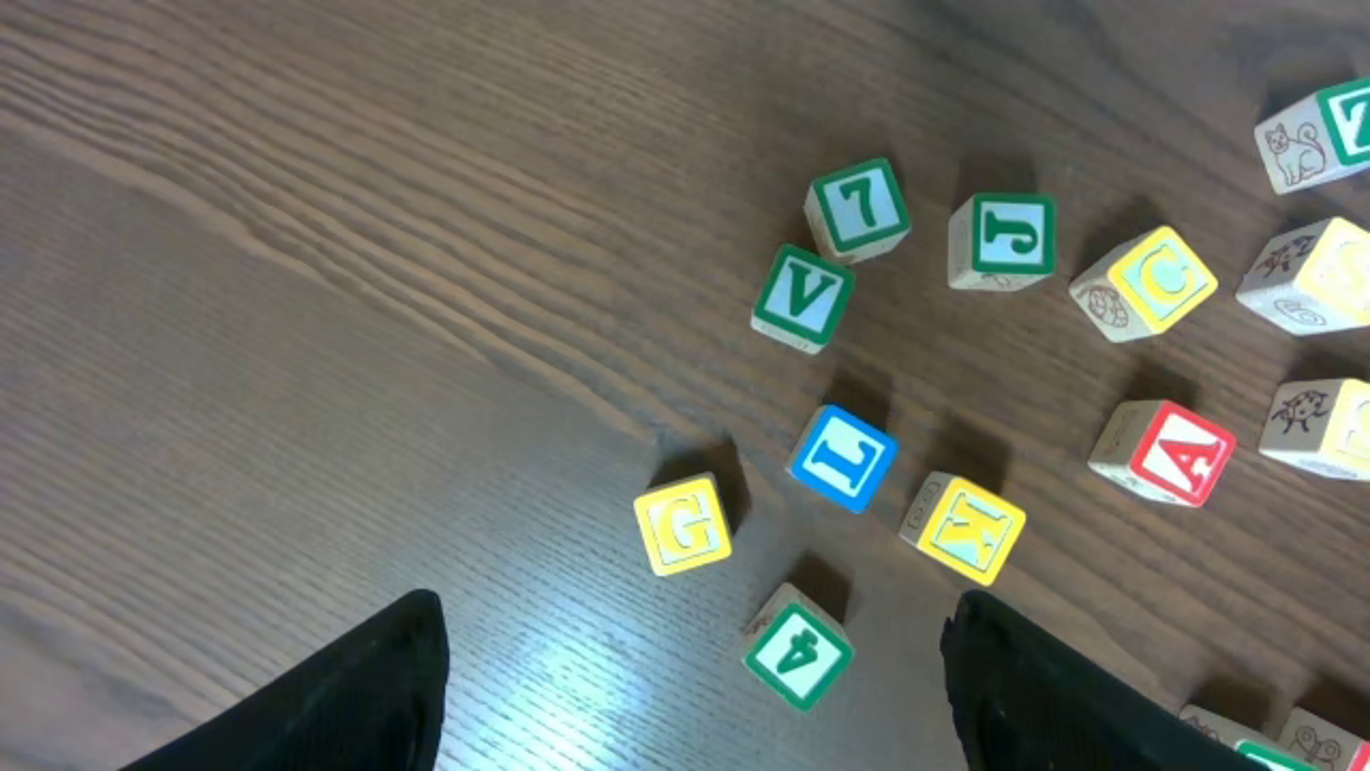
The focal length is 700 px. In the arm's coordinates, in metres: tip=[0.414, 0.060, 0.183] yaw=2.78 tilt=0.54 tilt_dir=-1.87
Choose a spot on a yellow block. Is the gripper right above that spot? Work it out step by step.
Yellow block: at (681, 523)
Spot straight below the gripper: (702, 516)
Offset right in the image ≈ -0.007 m
Offset up in the image ≈ -0.003 m
Image right, in the arm's axes = (cos(yaw), sin(yaw)) = (cos(2.78), sin(2.78)) = (-0.935, 0.354)
Image up, in the arm's axes = (-sin(yaw), cos(yaw)) = (-0.354, -0.935)
Move = offset right * image right + offset up * image up = -0.007 * (-0.935, 0.354) + (-0.003) * (-0.354, -0.935) = (0.008, 0.000) m
Target = tip + move = (0.414, 0.060) + (0.008, 0.000) = (0.422, 0.060) m
Distance to move = sqrt(0.008^2 + 0.000^2) = 0.008 m
Lined up (within 0.02 m)? 0.008 < 0.02, so yes
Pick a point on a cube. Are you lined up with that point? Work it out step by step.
Cube: at (853, 204)
Spot straight below the gripper: (702, 516)
Offset right in the image ≈ 0.056 m
Offset up in the image ≈ 0.116 m
Image right, in the arm's axes = (cos(yaw), sin(yaw)) = (cos(2.78), sin(2.78)) = (-0.935, 0.354)
Image up, in the arm's axes = (-sin(yaw), cos(yaw)) = (-0.354, -0.935)
Move = offset right * image right + offset up * image up = 0.056 * (-0.935, 0.354) + 0.116 * (-0.354, -0.935) = (-0.093, -0.089) m
Target = tip + move = (0.414, 0.060) + (-0.093, -0.089) = (0.321, -0.029) m
Distance to move = sqrt((-0.093)^2 + (-0.089)^2) = 0.129 m
Lined up (within 0.02 m)? 0.129 >= 0.02, so no
